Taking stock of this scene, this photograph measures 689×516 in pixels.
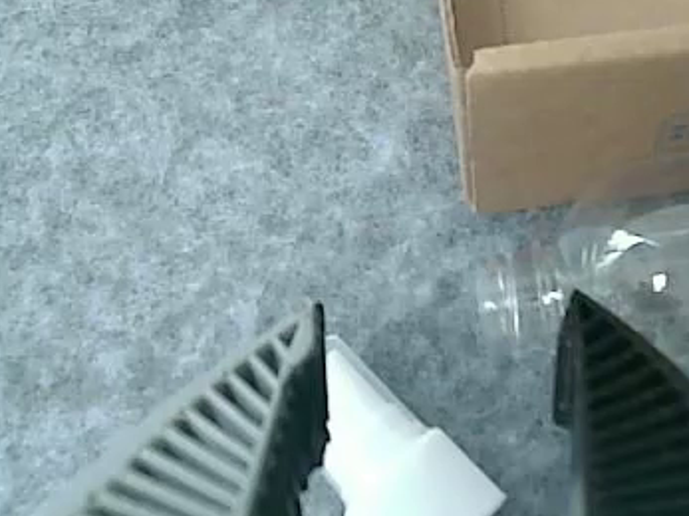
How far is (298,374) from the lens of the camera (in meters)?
0.11

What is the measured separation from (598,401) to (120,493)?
0.05m

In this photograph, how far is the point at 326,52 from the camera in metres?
0.21

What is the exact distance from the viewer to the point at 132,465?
0.09m

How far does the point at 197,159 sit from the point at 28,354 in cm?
5.4

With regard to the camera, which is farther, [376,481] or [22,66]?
[22,66]

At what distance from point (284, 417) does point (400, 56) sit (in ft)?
0.40

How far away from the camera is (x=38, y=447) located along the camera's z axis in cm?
19.1

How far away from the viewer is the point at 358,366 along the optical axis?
17.6cm

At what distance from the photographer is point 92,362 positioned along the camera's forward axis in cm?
19.4

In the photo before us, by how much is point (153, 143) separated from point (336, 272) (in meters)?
0.05

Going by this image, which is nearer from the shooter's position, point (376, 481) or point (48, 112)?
point (376, 481)

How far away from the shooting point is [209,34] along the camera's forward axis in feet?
0.69

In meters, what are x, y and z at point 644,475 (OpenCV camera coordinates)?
(0.030, 0.022, 0.089)

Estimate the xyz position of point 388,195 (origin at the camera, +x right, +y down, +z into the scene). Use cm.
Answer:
(1.0, -1.4, 19.5)

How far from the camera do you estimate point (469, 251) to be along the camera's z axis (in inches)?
7.29

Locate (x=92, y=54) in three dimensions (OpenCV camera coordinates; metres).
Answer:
(-0.059, -0.048, 0.215)

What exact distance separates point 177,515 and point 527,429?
0.10m

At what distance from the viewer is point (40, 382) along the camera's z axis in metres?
0.20

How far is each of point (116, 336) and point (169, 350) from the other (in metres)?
0.01
